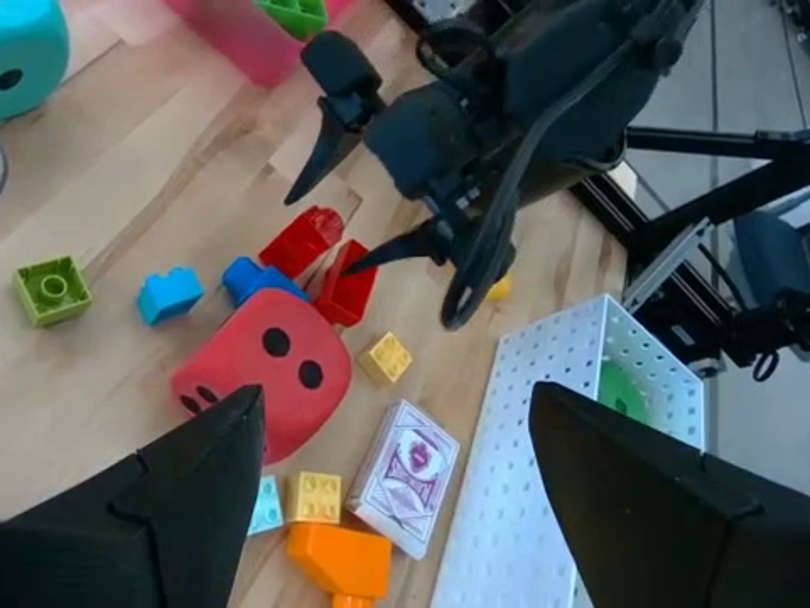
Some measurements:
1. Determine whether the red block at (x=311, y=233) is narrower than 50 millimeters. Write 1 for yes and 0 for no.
1
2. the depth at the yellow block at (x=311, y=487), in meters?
Depth: 0.361 meters.
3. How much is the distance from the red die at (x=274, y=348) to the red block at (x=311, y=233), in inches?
I'd say 4.2 inches.
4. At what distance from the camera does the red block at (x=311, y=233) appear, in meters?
About 0.387 meters from the camera.
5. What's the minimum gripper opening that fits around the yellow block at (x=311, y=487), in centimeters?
My estimate is 3.6 centimeters.
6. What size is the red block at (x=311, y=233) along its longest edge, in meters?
Best guess, 0.060 meters.
